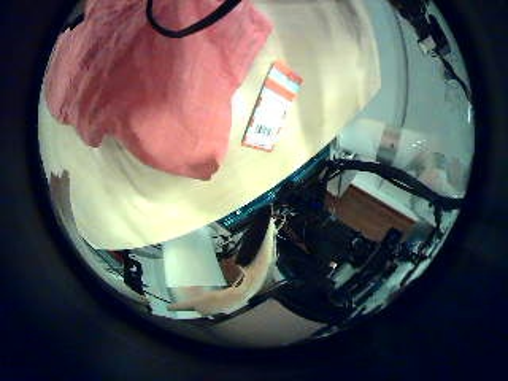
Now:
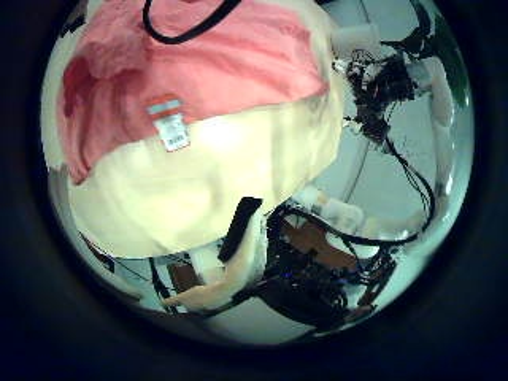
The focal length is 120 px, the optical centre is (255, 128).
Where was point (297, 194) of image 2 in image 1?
[347, 132]
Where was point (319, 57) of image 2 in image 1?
out of view
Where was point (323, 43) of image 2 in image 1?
out of view
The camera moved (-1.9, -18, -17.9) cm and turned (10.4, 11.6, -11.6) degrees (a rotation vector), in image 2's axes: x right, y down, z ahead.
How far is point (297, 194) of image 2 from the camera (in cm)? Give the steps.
Match in image 1: (347, 132)
Lens distortion: too large to triangulate
Depth by eye ≈ 46.2 cm
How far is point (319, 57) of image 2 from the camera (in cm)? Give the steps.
Match in image 1: out of view, so can't triangulate
Depth by eye ≈ 34.7 cm
